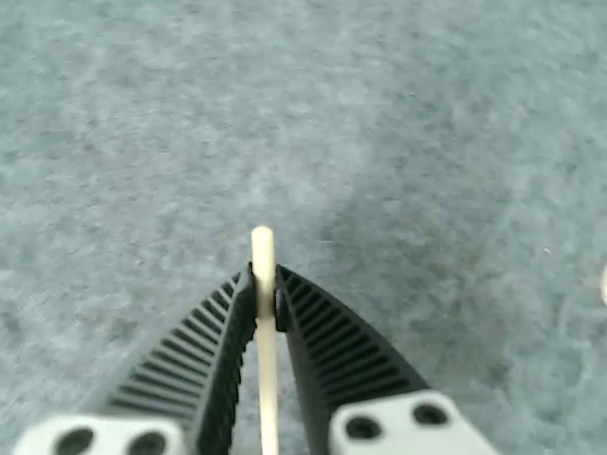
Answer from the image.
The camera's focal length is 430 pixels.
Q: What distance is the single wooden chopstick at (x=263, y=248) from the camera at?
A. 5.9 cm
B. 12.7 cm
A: B
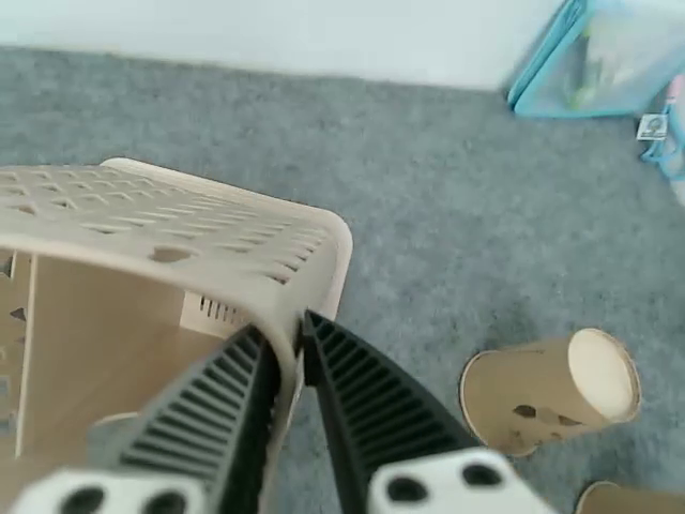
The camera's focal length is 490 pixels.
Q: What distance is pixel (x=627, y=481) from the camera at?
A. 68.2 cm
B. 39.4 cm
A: B
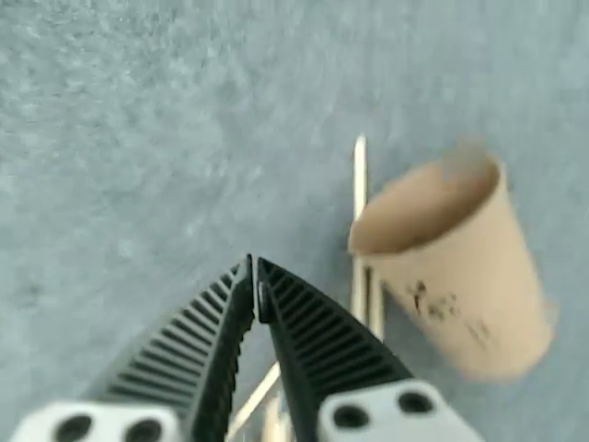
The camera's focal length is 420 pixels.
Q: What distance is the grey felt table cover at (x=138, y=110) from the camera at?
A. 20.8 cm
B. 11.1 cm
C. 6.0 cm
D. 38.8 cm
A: A
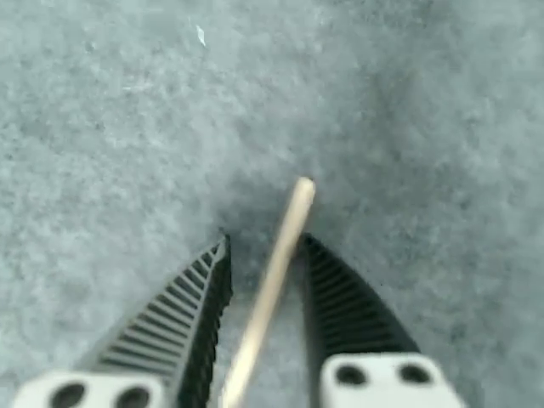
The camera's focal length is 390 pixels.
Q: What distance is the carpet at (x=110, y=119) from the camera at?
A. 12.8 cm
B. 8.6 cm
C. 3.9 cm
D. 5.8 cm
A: A
